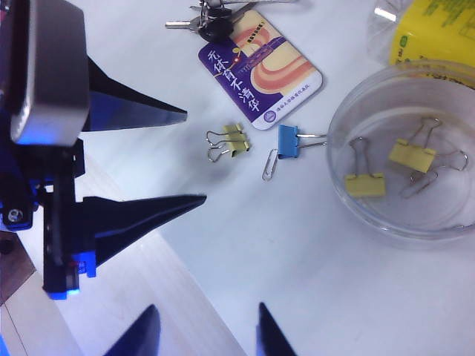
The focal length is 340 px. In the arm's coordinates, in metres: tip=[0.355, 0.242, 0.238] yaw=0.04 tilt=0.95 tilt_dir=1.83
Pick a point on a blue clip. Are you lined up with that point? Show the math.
Blue clip: at (289, 136)
Where the gripper would land, going straight down: (295, 309)
Gap right in the picture: about 0.002 m
Gap up in the picture: about 0.126 m
Picture right, in the arm's axes = (cos(yaw), sin(yaw)) = (cos(0.04), sin(0.04)) = (0.999, 0.040)
Picture up, in the arm's axes = (-sin(yaw), cos(yaw)) = (-0.040, 0.999)
Move = gap right * picture right + gap up * picture up = 0.002 * (0.999, 0.040) + 0.126 * (-0.040, 0.999) = (-0.003, 0.126) m
New position = tip + move = (0.355, 0.242) + (-0.003, 0.126) = (0.352, 0.368) m
Length of the move = sqrt((-0.003)^2 + 0.126^2) = 0.126 m
Lined up (within 0.02 m)? 0.126 >= 0.02, so no
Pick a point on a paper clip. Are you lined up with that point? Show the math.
Paper clip: at (369, 185)
Where the gripper would land, going straight down: (295, 309)
Gap right in the picture: about 0.056 m
Gap up in the picture: about 0.080 m
Picture right, in the arm's axes = (cos(yaw), sin(yaw)) = (cos(0.04), sin(0.04)) = (0.999, 0.040)
Picture up, in the arm's axes = (-sin(yaw), cos(yaw)) = (-0.040, 0.999)
Move = gap right * picture right + gap up * picture up = 0.056 * (0.999, 0.040) + 0.080 * (-0.040, 0.999) = (0.053, 0.082) m
New position = tip + move = (0.355, 0.242) + (0.053, 0.082) = (0.408, 0.324) m
Length of the move = sqrt(0.053^2 + 0.082^2) = 0.098 m
Lined up (within 0.02 m)? 0.098 >= 0.02, so no
